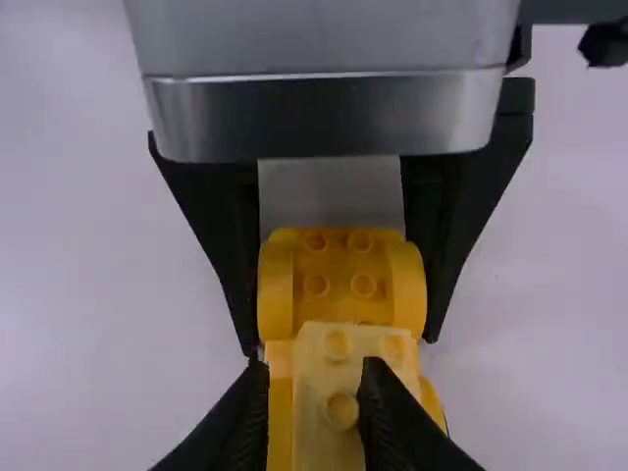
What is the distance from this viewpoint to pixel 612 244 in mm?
164

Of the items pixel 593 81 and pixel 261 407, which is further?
pixel 593 81

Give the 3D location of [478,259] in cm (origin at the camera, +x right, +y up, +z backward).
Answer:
(6.8, -0.8, -16.0)

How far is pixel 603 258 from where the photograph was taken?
0.529 ft

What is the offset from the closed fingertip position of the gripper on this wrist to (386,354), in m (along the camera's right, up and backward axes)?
(0.018, 0.004, -0.007)

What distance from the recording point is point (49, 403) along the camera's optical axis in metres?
0.136

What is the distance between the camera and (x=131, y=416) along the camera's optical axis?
13.5 cm

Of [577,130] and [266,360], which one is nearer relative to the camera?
[266,360]

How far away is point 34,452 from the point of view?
130mm

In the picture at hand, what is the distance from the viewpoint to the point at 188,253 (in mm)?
160

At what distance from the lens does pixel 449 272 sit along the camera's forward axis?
0.393 ft

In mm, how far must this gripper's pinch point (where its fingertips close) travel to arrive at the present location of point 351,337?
15

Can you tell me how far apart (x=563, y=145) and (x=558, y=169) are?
15 mm

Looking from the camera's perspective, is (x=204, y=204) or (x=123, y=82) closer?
(x=204, y=204)

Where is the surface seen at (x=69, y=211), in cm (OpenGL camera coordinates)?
(-10.8, 1.3, -16.7)

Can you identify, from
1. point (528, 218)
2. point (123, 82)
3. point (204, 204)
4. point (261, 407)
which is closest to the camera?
point (261, 407)

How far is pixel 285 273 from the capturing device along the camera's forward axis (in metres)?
0.111

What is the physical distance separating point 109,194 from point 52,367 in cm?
7.4

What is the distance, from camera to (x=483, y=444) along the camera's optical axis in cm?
13.3

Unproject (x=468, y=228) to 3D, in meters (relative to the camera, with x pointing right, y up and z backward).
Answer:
(0.044, 0.003, -0.111)

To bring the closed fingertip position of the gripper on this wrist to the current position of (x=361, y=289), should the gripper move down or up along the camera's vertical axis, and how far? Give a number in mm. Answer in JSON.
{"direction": "up", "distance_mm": 20}

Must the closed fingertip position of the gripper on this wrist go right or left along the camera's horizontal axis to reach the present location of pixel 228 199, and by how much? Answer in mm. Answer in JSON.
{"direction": "left", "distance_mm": 24}

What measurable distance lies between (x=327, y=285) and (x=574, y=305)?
0.358 ft

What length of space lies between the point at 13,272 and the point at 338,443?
0.487 feet

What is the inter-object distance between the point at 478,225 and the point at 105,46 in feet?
0.699

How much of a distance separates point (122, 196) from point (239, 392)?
5.09 inches

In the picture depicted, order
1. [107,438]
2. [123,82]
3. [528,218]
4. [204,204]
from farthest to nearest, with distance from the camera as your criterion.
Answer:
1. [123,82]
2. [528,218]
3. [107,438]
4. [204,204]
